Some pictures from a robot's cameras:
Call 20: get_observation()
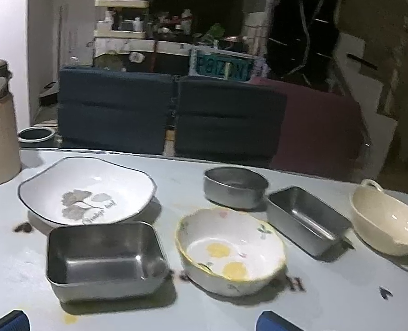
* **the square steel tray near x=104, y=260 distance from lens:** 1.3 ft
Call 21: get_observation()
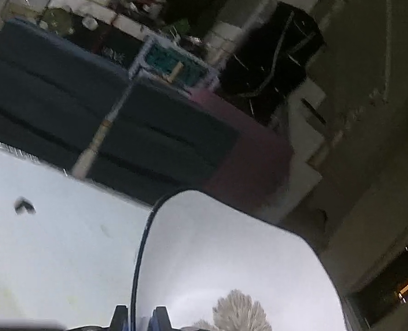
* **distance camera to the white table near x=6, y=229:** 1.1 ft
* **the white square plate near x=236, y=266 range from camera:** 0.7 ft
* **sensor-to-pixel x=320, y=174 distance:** 7.8 ft
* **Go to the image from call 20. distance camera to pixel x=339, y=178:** 7.0 ft
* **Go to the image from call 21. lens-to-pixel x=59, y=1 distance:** 5.2 ft
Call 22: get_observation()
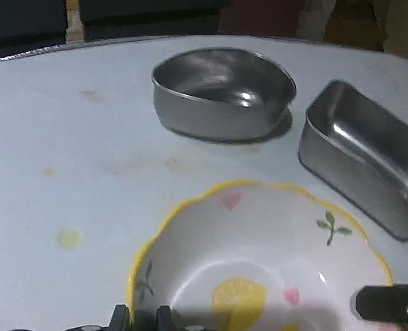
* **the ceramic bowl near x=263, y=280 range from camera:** 0.6 ft
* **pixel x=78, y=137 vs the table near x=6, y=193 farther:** Pixel x=78, y=137
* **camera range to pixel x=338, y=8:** 7.1 ft
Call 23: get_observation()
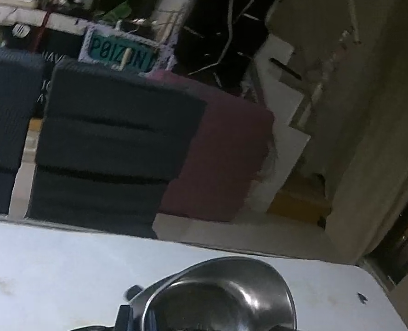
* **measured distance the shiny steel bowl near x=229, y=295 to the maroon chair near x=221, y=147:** 5.1 ft
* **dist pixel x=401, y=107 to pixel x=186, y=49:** 5.3 ft
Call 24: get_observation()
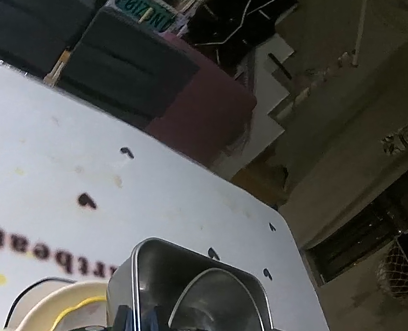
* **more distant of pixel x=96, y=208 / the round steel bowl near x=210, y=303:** Pixel x=96, y=208
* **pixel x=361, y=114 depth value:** 8.6 ft
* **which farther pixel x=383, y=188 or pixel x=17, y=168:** Pixel x=383, y=188
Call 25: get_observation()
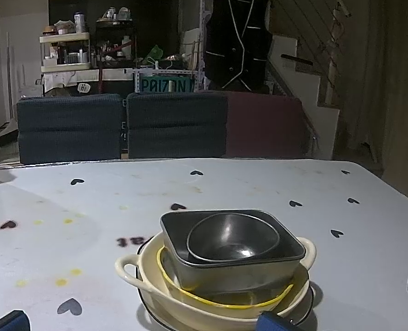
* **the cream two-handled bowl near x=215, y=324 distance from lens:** 0.8 ft
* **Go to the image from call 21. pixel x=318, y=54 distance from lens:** 6.0 ft
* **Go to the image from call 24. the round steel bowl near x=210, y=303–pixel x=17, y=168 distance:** 0.9 ft
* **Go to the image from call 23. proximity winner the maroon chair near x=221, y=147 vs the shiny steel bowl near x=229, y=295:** The shiny steel bowl
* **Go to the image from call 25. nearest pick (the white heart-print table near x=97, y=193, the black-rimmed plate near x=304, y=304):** The black-rimmed plate
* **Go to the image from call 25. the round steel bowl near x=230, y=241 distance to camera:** 1.1 ft
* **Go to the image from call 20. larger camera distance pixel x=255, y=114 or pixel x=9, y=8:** Pixel x=9, y=8
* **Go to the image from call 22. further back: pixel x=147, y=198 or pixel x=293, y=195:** Pixel x=147, y=198
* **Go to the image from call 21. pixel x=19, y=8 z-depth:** 5.8 ft
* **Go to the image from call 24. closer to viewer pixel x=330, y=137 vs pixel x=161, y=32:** Pixel x=161, y=32
